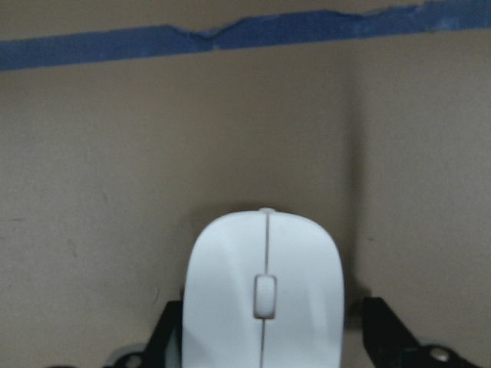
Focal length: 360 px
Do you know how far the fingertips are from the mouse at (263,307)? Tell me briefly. The gap is 1.2 inches.
